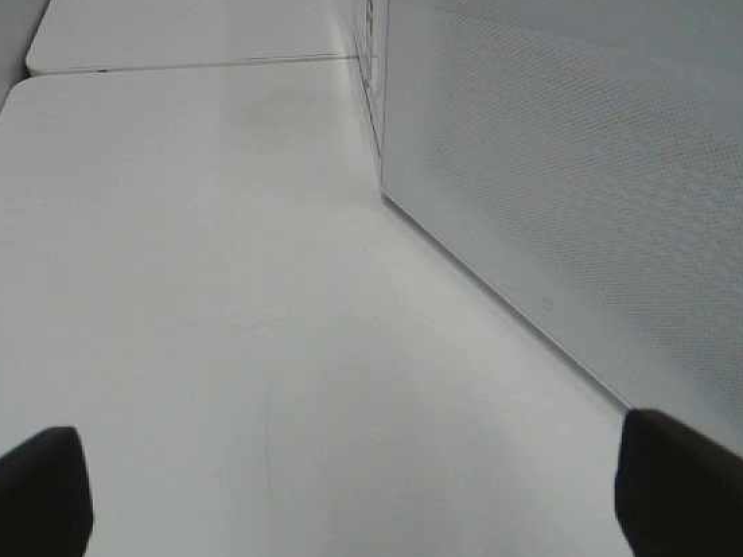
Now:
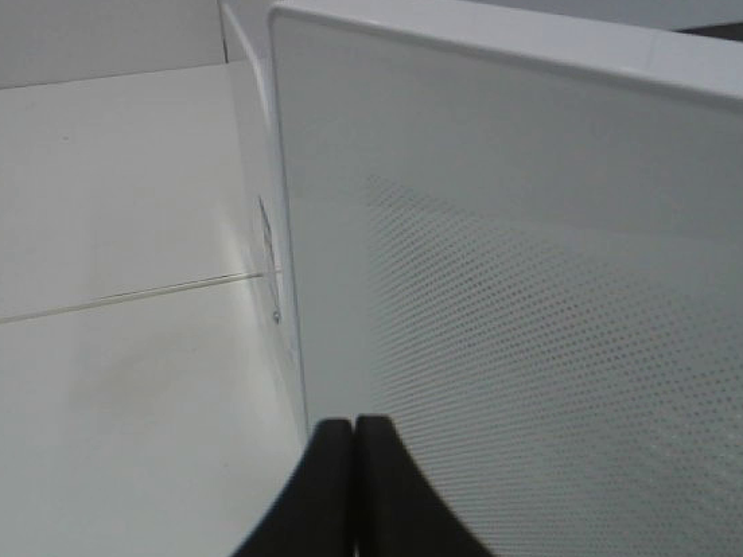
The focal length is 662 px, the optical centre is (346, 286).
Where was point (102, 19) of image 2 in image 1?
out of view
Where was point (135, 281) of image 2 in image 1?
[261, 51]
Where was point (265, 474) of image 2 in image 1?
[350, 179]
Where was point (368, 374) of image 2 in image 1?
[427, 90]
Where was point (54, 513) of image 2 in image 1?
[216, 183]
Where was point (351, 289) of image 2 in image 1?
[424, 31]
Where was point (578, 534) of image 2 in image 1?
[526, 173]
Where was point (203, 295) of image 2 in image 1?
[313, 66]
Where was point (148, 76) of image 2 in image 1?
out of view
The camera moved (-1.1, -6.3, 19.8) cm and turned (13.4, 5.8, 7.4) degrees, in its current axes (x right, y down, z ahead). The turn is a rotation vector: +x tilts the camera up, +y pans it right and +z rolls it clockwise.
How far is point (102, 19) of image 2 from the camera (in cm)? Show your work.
Match in image 1: out of view, so can't triangulate
Depth by eye ≈ 97.8 cm
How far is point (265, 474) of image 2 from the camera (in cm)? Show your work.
Match in image 1: (350, 179)
Lens distortion: small
Without the rotation = (350, 179) rotated by (-13.4, -5.8, -7.4) degrees = (279, 339)
Shift in y = 339 − 474 = -135 px
Pixels from centre = 339 − 286 = 53 px
Depth = (focal length × move down − pixels from centre × move ahead) / shift = (662 × (-6.3) − 53 × 19.8) / (-135) = (-4170.6 − 1049.4) / (-135) = -5220 / (-135) = 38.7 cm
